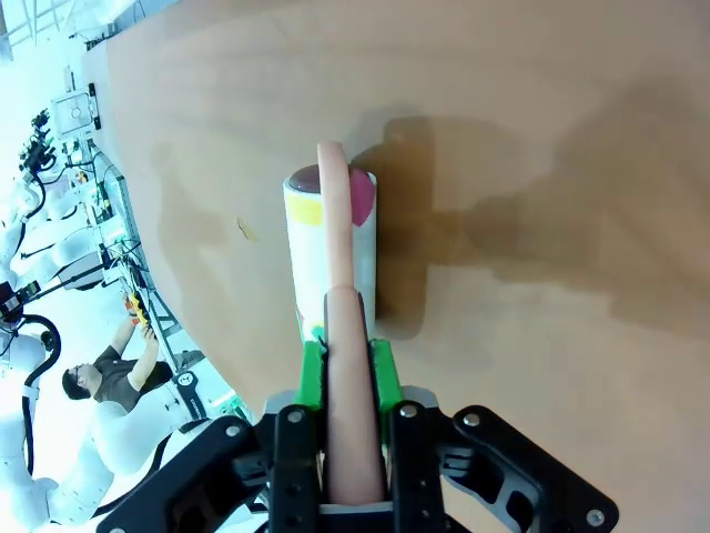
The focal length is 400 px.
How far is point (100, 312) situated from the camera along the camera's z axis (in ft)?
9.94

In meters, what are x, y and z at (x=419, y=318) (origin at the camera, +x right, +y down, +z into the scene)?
(0.035, 0.023, 0.216)

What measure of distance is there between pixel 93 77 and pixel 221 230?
71.99 inches

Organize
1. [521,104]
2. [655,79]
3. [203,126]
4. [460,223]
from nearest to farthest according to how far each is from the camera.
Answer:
[655,79]
[521,104]
[460,223]
[203,126]

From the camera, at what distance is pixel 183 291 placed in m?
0.63

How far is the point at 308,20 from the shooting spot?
0.627ft

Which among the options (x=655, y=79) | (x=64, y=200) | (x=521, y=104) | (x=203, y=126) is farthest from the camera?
(x=64, y=200)

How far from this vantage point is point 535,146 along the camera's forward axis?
132 mm

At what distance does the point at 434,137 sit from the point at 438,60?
0.111ft

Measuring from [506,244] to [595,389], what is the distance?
0.243ft

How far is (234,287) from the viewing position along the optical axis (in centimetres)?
42.2

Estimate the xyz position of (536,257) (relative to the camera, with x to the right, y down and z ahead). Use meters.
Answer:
(0.071, -0.007, 0.147)

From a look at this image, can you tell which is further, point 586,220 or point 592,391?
point 592,391

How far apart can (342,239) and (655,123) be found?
0.406ft

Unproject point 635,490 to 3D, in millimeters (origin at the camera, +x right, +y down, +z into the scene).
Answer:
(133, 102, 139)

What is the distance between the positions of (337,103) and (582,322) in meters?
0.16

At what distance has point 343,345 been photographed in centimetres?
14.3

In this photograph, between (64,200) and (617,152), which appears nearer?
(617,152)

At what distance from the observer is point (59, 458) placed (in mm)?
2551

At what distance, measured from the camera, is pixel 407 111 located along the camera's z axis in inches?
6.72

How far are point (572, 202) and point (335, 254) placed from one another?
0.09 meters

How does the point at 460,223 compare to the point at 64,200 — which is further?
the point at 64,200

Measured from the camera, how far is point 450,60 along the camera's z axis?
14.4 cm
